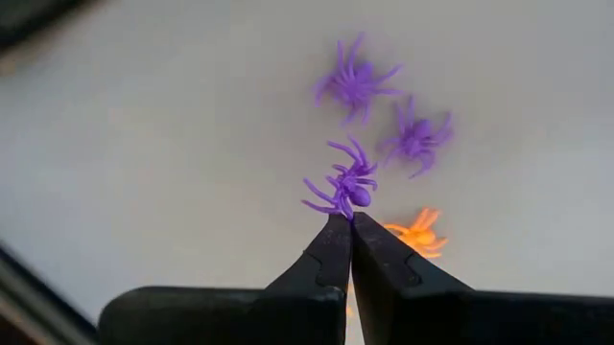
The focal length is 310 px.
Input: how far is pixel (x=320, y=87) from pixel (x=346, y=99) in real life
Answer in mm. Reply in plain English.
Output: 11 mm or so.
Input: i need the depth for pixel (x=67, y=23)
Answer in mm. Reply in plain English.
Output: About 105 mm from the camera.
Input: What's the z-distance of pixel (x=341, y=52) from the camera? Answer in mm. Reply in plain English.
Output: 113 mm or so.
